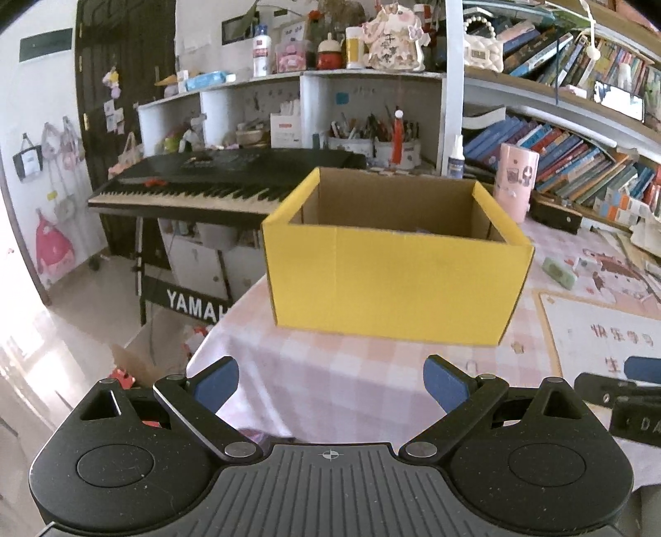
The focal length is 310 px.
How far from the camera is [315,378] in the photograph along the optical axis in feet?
0.948

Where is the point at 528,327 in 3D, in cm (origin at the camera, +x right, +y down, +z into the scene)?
(22.8, 5.0, 30.6)

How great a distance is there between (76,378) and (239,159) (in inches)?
51.51

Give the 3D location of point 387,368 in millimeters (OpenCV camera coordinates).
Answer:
(50, 76, 272)

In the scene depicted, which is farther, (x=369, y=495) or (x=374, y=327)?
(x=374, y=327)

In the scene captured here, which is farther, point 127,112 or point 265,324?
point 127,112

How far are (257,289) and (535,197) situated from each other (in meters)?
0.626

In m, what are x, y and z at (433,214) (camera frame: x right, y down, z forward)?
(0.146, -0.102, 0.423)

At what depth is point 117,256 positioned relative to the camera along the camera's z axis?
199.1 cm

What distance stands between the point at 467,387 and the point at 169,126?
1469 mm

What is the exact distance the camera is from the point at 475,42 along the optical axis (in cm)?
48.2

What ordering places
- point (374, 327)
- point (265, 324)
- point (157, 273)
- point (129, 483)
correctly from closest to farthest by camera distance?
point (129, 483) → point (374, 327) → point (265, 324) → point (157, 273)

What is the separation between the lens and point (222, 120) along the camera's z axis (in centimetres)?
97.2

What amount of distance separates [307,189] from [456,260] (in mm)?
206

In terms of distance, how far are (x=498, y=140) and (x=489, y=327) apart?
2.028 ft

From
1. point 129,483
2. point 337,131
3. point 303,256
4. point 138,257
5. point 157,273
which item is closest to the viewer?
point 129,483

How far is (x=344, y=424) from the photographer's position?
0.315 metres

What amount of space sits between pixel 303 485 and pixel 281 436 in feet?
1.433

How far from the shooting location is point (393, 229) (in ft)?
1.477

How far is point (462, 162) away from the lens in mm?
537

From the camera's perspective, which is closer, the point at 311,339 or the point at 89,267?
the point at 311,339

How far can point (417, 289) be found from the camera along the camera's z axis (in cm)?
26.1

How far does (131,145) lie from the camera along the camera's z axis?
1334mm
